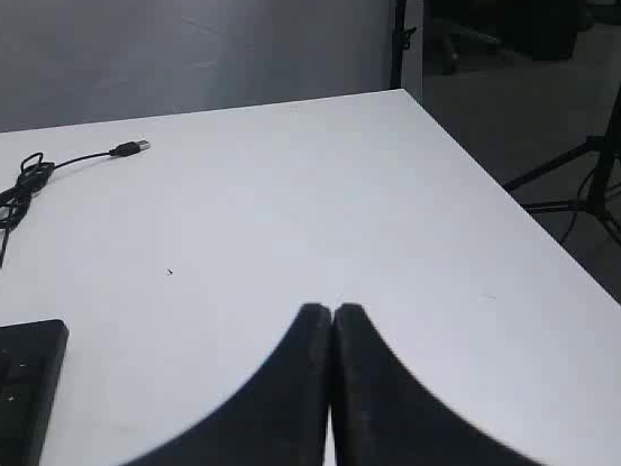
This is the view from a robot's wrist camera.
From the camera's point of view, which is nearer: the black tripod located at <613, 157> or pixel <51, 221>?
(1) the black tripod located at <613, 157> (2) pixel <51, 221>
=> 2
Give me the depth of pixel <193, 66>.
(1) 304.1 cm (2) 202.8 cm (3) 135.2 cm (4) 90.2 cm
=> 4
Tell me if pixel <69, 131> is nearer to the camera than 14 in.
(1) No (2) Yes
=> 1
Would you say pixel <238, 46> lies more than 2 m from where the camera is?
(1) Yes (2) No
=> 2
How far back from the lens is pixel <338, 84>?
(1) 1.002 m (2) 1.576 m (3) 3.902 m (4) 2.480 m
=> 1
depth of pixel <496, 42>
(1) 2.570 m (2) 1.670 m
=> 1
